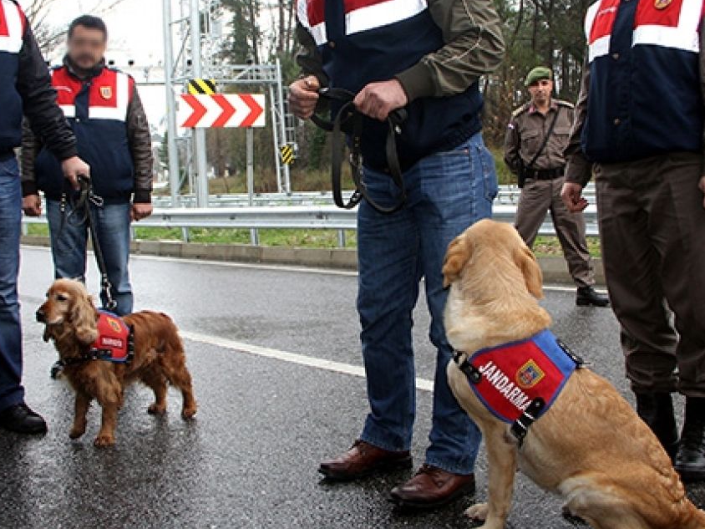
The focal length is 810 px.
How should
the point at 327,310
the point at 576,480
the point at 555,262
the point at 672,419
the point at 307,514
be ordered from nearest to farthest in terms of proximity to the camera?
1. the point at 576,480
2. the point at 307,514
3. the point at 672,419
4. the point at 327,310
5. the point at 555,262

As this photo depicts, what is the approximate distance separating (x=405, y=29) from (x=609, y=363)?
2.88 m

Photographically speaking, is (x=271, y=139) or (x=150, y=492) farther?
(x=271, y=139)

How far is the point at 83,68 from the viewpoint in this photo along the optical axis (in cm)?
552

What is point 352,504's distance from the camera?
306 cm

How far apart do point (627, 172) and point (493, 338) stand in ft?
3.89

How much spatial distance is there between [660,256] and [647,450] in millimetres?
1111

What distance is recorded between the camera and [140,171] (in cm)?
578

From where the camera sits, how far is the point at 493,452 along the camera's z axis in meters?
2.69

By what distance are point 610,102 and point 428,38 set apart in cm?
85

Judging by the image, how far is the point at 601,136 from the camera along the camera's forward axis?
3403 mm

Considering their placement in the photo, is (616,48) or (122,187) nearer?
(616,48)

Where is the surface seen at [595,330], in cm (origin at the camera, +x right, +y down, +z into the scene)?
(184, 50, 607)

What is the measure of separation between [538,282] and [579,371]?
1.09 feet

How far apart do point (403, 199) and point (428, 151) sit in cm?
21

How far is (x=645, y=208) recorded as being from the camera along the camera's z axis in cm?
332

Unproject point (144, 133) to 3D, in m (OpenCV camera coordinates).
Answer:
(-1.49, -0.94, 5.82)

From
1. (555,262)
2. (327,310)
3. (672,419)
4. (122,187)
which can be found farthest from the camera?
(555,262)

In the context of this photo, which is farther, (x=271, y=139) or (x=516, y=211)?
(x=271, y=139)

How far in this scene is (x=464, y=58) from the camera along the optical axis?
294 centimetres

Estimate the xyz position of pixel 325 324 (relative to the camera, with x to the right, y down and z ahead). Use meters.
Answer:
(-0.23, 0.50, 6.73)

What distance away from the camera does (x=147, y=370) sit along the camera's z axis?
4.37 meters

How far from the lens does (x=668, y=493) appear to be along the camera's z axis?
2.46 metres
